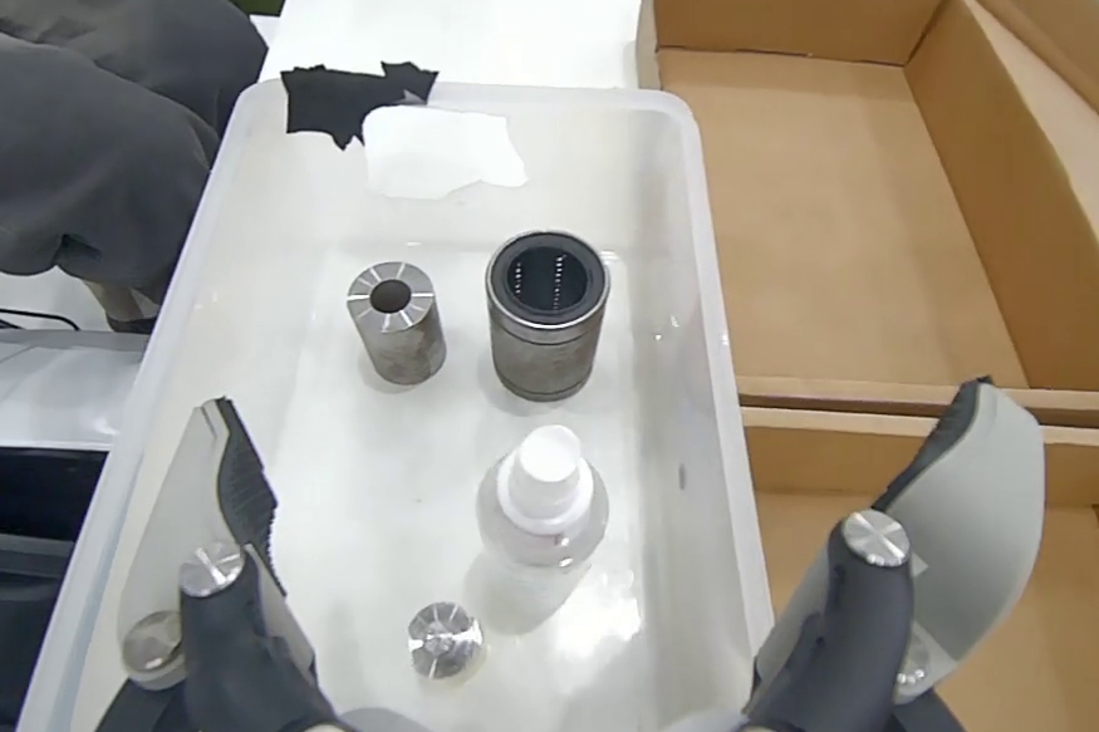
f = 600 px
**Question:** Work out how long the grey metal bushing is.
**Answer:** 0.061 meters.

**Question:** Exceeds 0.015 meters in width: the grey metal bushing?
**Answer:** Yes.

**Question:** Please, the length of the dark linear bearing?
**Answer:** 0.079 meters.

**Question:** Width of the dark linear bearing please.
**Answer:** 0.046 meters.

